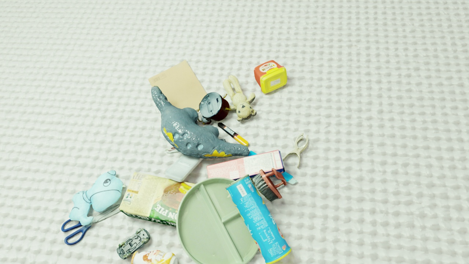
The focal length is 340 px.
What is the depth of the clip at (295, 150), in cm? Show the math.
Edge pixels: (303, 133), (297, 168)
Real span across the line of sight ≈ 10.1 cm
Span in pixels = √((303 − 297)² + (168 − 133)²) = 36 px
Distance = focal length × real span ÷ span in pixels = 340 × 10.1 ÷ 36 = 95.4 cm
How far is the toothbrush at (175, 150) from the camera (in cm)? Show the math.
Edge pixels: (165, 151), (226, 141)
Real span across the line of sight ≈ 18.5 cm
Span in pixels = √((226 − 165)² + (151 − 141)²) = 62 px
Distance = focal length × real span ÷ span in pixels = 340 × 18.5 ÷ 62 = 101.5 cm
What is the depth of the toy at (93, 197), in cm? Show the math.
Edge pixels: (69, 219), (121, 180)
Real span across the line of sight ≈ 18.2 cm
Span in pixels = √((121 − 69)² + (219 − 180)²) = 65 px
Distance = focal length × real span ÷ span in pixels = 340 × 18.2 ÷ 65 = 95.2 cm
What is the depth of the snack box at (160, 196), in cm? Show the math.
Edge pixels: (119, 209), (194, 184)
Real span across the line of sight ≈ 21.3 cm
Span in pixels = √((194 − 119)² + (209 − 184)²) = 79 px
Distance = focal length × real span ÷ span in pixels = 340 × 21.3 ÷ 79 = 91.7 cm
